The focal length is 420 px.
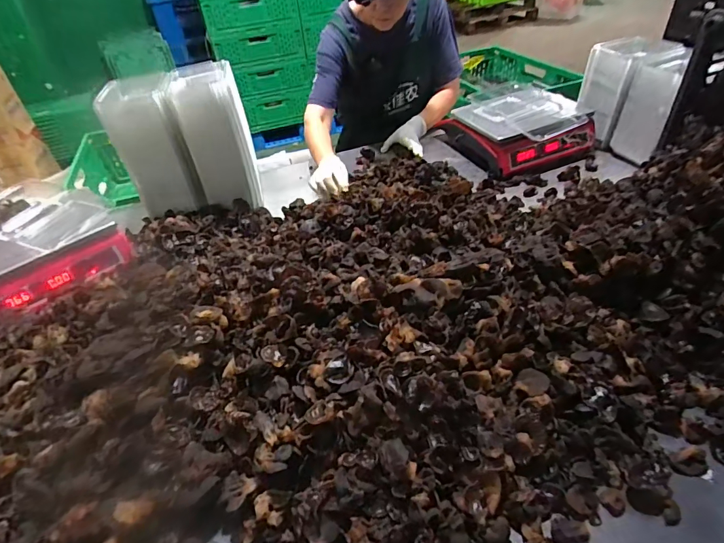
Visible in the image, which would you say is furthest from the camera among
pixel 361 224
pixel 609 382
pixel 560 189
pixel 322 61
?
pixel 322 61

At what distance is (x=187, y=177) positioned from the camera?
3.164 ft

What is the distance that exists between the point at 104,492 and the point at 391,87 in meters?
1.206

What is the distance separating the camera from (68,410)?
0.544 m

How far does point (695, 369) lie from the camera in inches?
24.78

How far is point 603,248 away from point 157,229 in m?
0.834

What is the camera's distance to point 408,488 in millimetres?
490

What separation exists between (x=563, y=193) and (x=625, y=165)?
26.0 centimetres

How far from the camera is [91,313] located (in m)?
0.642

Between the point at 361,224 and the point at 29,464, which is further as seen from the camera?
the point at 361,224

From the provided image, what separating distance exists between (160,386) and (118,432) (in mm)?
70

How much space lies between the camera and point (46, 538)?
1.534 ft

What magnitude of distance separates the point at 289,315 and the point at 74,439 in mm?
295

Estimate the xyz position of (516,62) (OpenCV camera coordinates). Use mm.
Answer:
(758, -1029, 2082)

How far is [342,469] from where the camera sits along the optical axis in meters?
0.512

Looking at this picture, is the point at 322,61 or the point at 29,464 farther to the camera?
the point at 322,61

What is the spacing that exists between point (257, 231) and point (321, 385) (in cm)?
48.1

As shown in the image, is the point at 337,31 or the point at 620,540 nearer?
the point at 620,540

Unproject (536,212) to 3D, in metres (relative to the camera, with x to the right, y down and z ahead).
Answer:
(0.355, -0.119, 0.862)

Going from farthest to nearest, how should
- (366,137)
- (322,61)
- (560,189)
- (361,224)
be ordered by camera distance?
(366,137) → (322,61) → (560,189) → (361,224)

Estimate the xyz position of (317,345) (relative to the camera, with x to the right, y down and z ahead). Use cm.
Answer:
(-6.3, 10.6, 60.1)

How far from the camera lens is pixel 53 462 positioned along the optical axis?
0.506 meters

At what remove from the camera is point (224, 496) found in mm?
509
